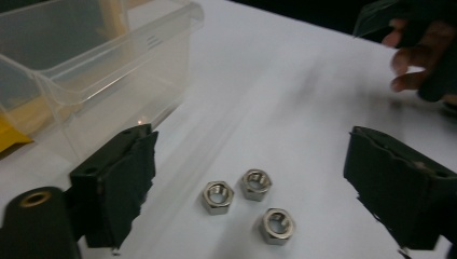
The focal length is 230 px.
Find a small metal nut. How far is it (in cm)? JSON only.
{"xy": [255, 181], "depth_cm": 18.6}
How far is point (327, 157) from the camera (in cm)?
21.7
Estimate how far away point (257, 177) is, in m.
0.18
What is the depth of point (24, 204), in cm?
6.0
